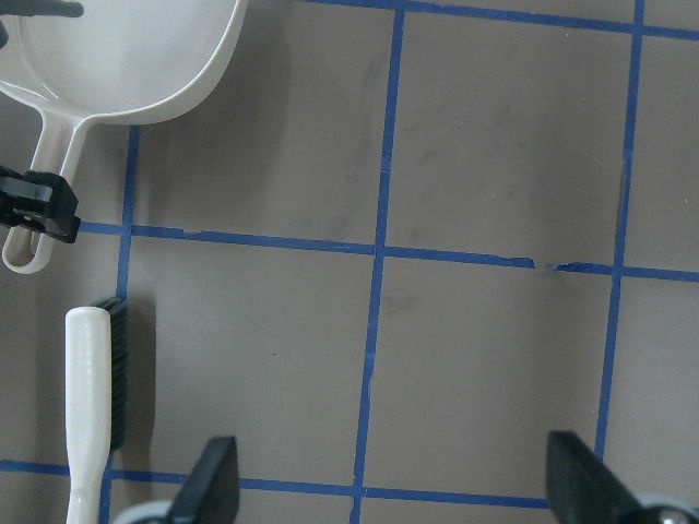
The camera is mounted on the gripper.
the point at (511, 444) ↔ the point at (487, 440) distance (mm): 24
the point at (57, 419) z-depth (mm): 486
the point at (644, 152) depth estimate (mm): 499
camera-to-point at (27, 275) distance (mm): 483
